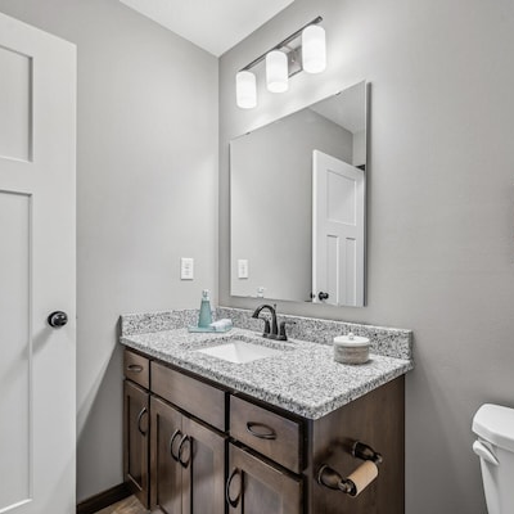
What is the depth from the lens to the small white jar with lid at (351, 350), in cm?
124.4
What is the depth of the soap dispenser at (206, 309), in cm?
188.8
